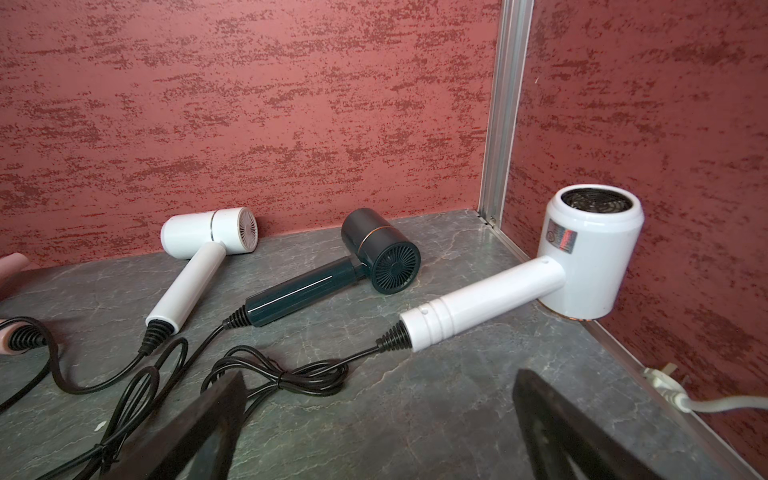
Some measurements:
Looking down the gripper's axis, how far ahead of the tips is the corner white blow dryer located at <593, 219>?
[A] 5.9 inches [B] 1.2 inches [C] 12.9 inches [D] 2.7 inches
Answer:
[A] 5.9 inches
In order to align with the corner white blow dryer located at <593, 219>, should the arm translate left or right?
[A] left [B] right
Answer:
[B] right
